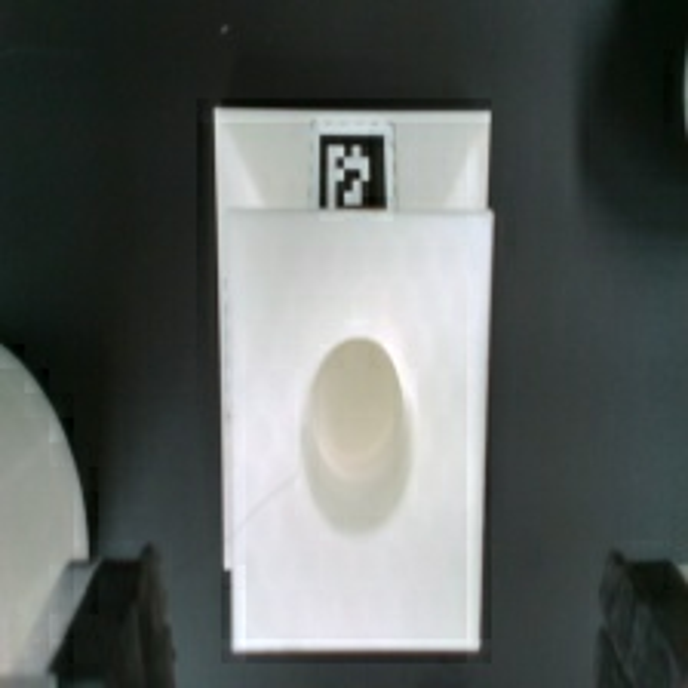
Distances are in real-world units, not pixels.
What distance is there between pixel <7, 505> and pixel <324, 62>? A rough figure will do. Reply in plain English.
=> approx 12 cm
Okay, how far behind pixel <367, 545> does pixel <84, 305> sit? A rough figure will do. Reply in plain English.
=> 6 cm farther.
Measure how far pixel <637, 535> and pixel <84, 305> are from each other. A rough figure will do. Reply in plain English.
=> ~20 cm
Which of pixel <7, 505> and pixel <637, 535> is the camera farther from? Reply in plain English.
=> Pixel <637, 535> lies farther out.
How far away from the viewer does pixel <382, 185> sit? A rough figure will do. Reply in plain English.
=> About 16 cm from the camera.
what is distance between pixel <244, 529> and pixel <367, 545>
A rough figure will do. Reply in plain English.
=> Roughly 3 cm in a straight line.
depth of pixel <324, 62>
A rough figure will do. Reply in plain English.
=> 16 cm or so.
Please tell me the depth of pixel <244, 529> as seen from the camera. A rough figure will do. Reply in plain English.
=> Its depth is about 11 cm.
